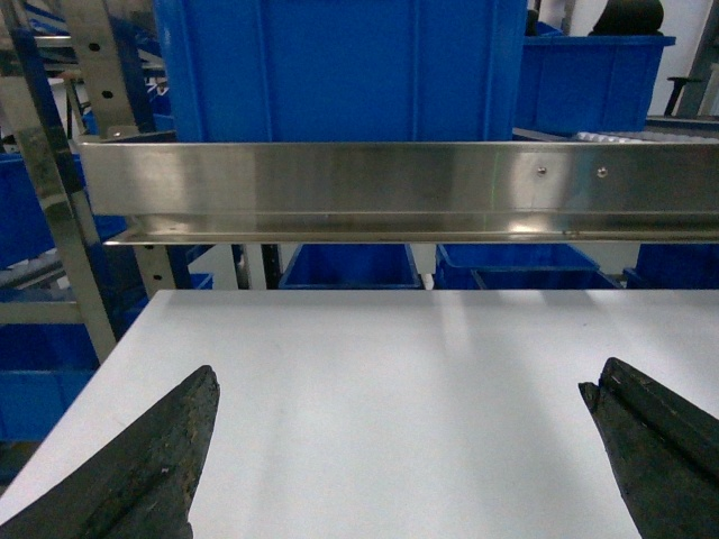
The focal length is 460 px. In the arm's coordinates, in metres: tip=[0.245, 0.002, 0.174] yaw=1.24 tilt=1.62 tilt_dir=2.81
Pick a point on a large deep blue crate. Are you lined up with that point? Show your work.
Large deep blue crate: at (336, 67)
Where the gripper would land if lowered straight down: below the picture
Offset right in the picture ~ -0.037 m
Offset up in the picture ~ 0.372 m
Picture right, in the arm's axes = (cos(yaw), sin(yaw)) = (cos(1.24), sin(1.24)) = (0.325, 0.946)
Picture up, in the arm's axes = (-sin(yaw), cos(yaw)) = (-0.946, 0.325)
Move = offset right * picture right + offset up * picture up = -0.037 * (0.325, 0.946) + 0.372 * (-0.946, 0.325) = (-0.364, 0.086) m
Target = tip + move = (0.245, 0.002) + (-0.364, 0.086) = (-0.119, 0.088) m
Distance to move = sqrt((-0.364)**2 + 0.086**2) = 0.374 m
Lined up (within 0.02 m)? 0.374 >= 0.02, so no
